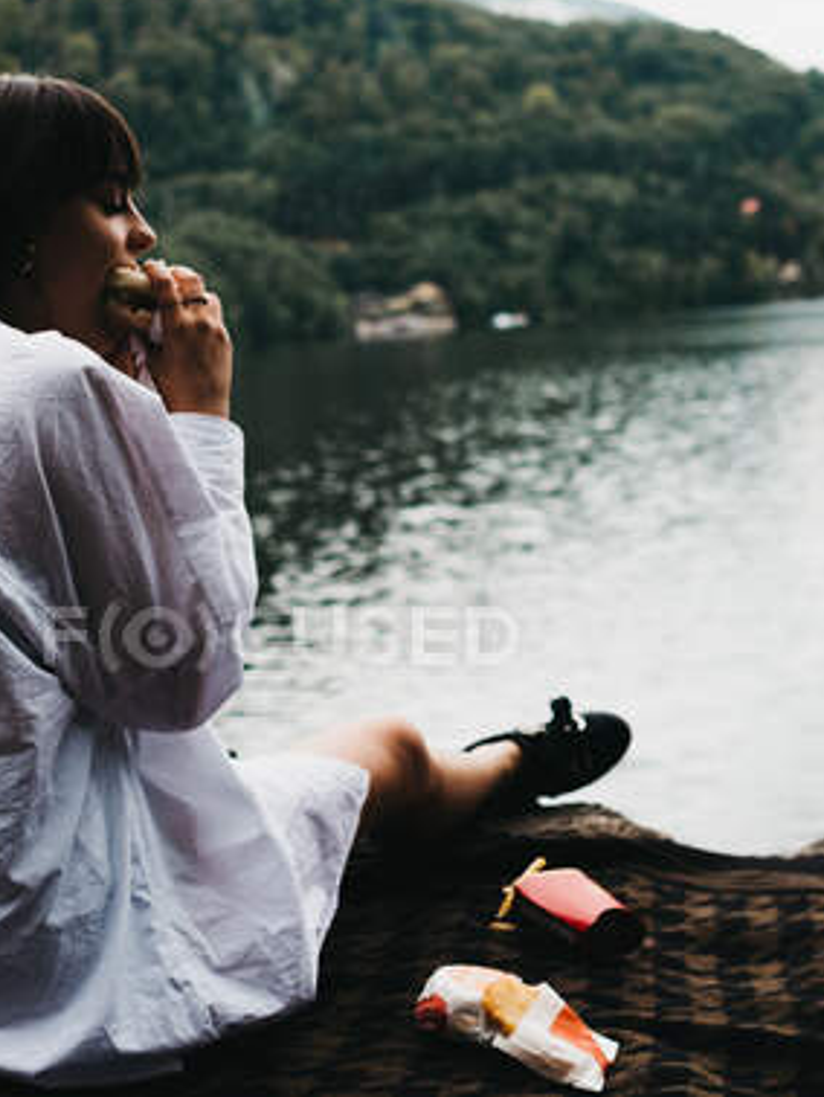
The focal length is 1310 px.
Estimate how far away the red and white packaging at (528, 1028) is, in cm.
222.1
